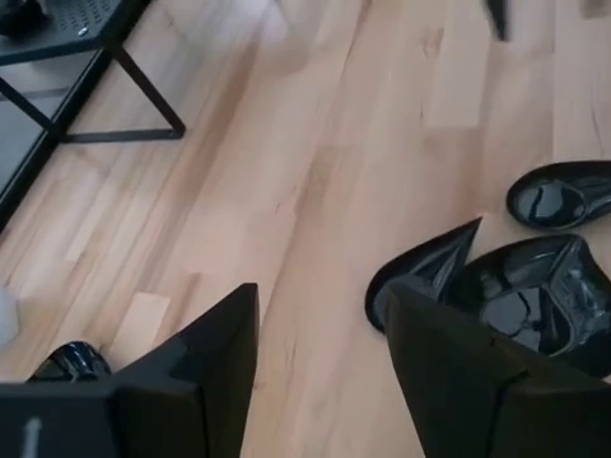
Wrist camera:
[request] sideways offset the glossy black teardrop plate @ (536, 290) vs gripper
[reply] 13.1 cm right to line up with the glossy black teardrop plate @ (536, 290).
[request] How far is the glossy black teardrop plate @ (536, 290) in front of your fingers, counting only the direction they point?
[reply] 11.1 cm forward.
